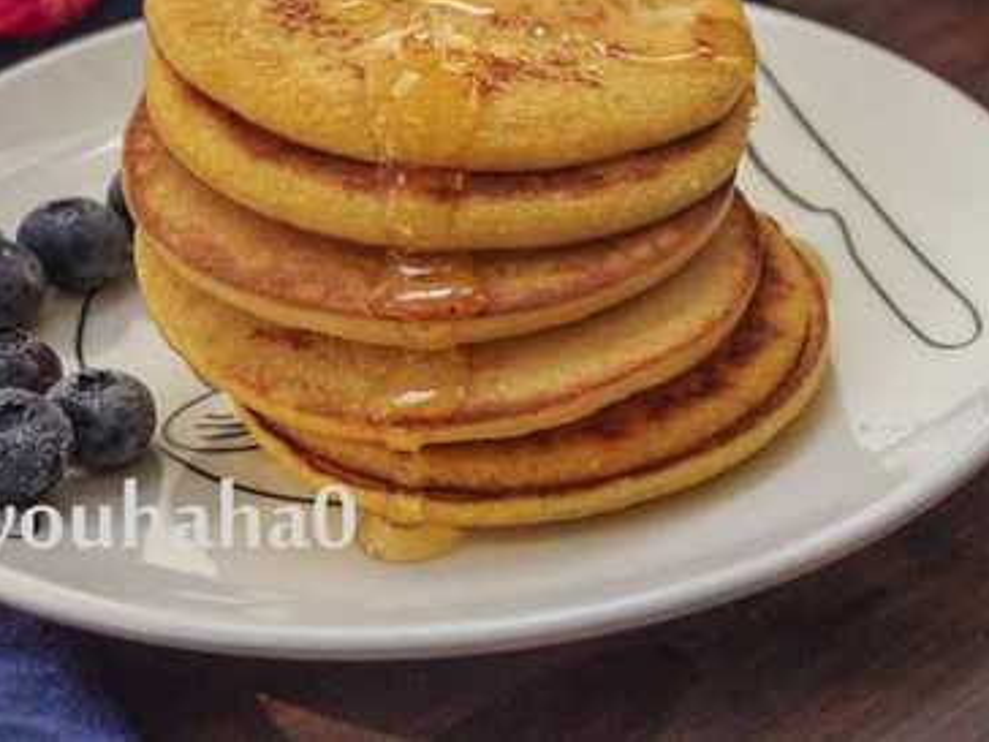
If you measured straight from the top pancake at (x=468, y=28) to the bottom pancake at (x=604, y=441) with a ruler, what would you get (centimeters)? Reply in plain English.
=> 7.1 cm or so.
